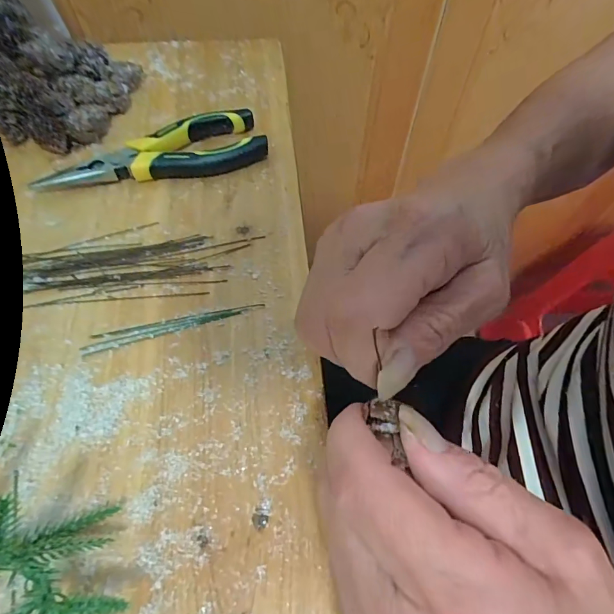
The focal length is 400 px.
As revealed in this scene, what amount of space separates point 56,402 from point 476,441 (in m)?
0.265

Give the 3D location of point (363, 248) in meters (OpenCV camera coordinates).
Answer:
(0.021, -0.021, 0.144)

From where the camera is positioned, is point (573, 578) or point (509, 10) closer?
point (573, 578)

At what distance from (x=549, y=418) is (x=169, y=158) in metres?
0.302

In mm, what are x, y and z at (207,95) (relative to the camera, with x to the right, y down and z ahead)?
(-86, -182, 340)

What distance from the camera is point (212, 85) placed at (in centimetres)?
34.8

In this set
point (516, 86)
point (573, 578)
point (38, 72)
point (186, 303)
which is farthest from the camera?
point (516, 86)

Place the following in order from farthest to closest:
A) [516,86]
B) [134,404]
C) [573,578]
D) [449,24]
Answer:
[516,86], [449,24], [134,404], [573,578]

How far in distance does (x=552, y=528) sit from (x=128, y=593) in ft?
0.525

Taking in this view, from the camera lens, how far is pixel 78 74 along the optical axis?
0.316 meters

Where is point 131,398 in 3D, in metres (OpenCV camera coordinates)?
(-0.090, 0.047, 0.203)

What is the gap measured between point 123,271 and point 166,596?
0.561ft

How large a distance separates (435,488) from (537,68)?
1.967 ft

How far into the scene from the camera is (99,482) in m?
0.183

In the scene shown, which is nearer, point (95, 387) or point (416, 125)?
point (95, 387)

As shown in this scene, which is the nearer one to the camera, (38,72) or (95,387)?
(95,387)

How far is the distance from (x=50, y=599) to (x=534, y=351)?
0.303 metres

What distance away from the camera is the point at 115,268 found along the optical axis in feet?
0.797

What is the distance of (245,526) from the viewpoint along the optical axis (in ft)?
0.578

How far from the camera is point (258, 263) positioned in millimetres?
252

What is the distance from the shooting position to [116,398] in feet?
0.666

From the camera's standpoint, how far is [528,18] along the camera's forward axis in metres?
0.464

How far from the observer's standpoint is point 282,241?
26.2cm
